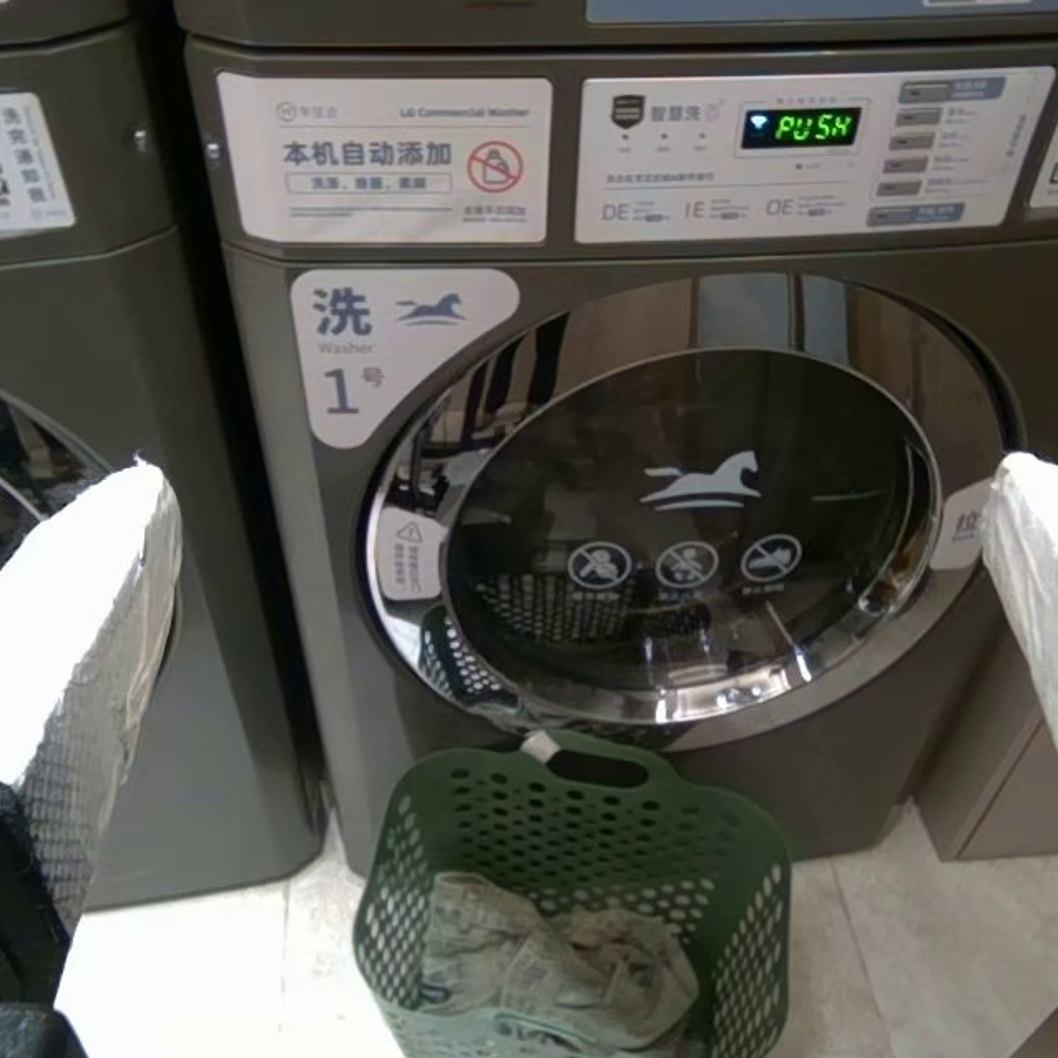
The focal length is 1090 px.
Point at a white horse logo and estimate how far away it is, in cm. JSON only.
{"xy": [716, 489], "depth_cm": 87.4}
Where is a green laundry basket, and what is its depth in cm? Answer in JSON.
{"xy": [658, 846], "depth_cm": 114.1}
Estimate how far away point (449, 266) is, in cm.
69.5
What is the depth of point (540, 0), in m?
0.581
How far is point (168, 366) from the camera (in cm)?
78.1
